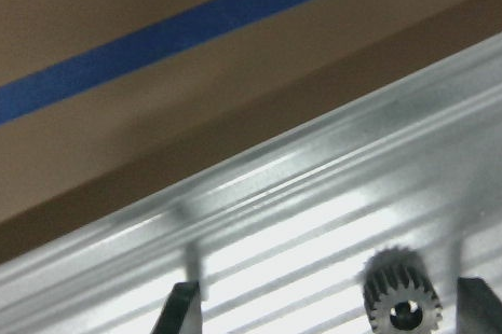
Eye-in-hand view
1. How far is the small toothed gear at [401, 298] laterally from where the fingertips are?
right by 0.8 inches
